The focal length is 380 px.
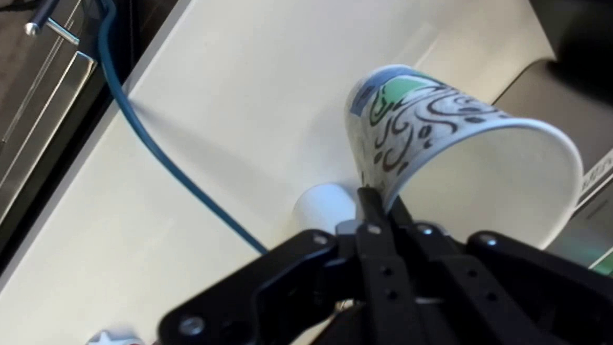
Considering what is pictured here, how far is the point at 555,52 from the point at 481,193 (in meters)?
0.396

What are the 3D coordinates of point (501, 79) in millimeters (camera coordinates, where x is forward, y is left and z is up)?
(486, -246, 118)

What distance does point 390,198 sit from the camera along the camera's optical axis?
150 millimetres

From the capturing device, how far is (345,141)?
1.479 ft

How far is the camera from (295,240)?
4.72 inches

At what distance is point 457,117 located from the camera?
0.152 meters

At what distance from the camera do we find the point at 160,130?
1.180 feet

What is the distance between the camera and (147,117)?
0.348 m

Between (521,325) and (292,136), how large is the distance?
0.354 meters

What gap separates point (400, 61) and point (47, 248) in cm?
41.2

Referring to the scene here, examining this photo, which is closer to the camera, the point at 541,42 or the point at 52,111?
the point at 52,111

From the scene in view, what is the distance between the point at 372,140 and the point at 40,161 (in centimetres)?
35.2

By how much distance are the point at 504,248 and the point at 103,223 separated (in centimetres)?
38.7

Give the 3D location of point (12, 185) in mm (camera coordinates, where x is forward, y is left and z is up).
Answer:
(386, 295, -13)

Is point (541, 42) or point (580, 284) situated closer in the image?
point (580, 284)

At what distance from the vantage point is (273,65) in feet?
1.193

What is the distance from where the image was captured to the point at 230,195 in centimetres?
43.2

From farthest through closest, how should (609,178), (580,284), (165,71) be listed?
1. (609,178)
2. (165,71)
3. (580,284)

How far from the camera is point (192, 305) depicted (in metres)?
0.091

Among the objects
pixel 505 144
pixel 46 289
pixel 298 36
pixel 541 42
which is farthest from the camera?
pixel 541 42

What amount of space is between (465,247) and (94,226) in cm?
38.0

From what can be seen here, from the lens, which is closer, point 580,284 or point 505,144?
point 580,284

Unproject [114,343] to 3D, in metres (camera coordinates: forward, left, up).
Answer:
(0.478, 0.240, -0.214)
